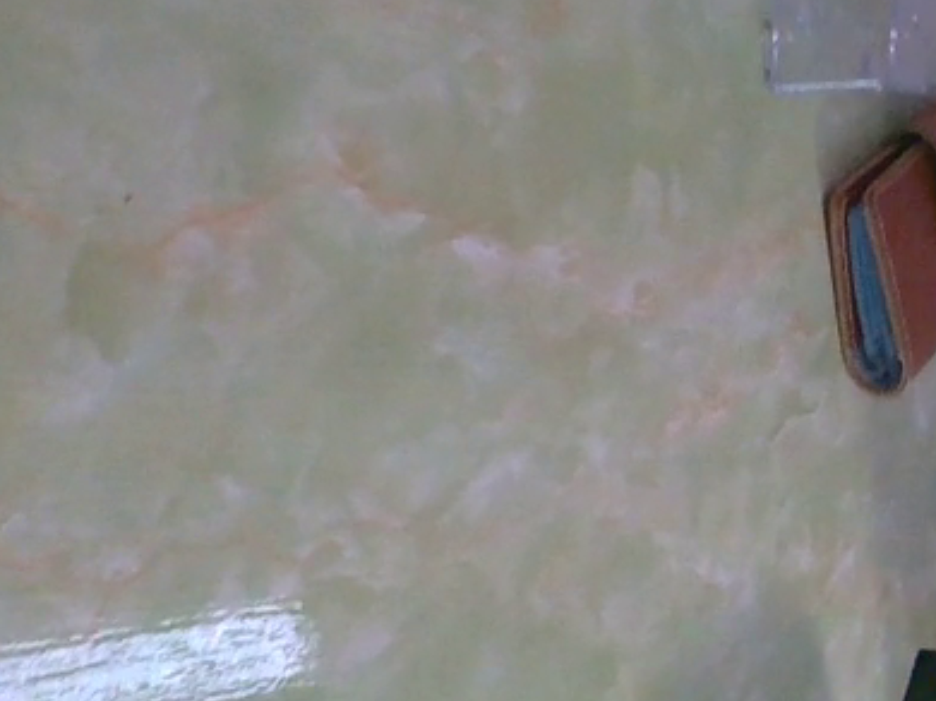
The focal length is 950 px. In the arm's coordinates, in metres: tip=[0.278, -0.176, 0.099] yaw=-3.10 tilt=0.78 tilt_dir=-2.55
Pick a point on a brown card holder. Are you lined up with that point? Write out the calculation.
Brown card holder: pixel (922, 226)
Going straight down, the gripper lands at: (112, 458)
Offset right in the image ≈ 0.269 m
Offset up in the image ≈ 0.040 m
Image right, in the arm's axes = (cos(yaw), sin(yaw)) = (cos(-3.10), sin(-3.10)) = (-0.999, -0.042)
Image up, in the arm's axes = (-sin(yaw), cos(yaw)) = (0.042, -0.999)
Move = offset right × image right + offset up × image up = 0.269 × (-0.999, -0.042) + 0.040 × (0.042, -0.999) = (-0.267, -0.051) m
New position = tip + move = (0.278, -0.176) + (-0.267, -0.051) = (0.011, -0.227) m
Length of the move = √((-0.267)² + (-0.051)²) = 0.272 m
Lined up (within 0.02 m)? 0.272 ≥ 0.02, so no
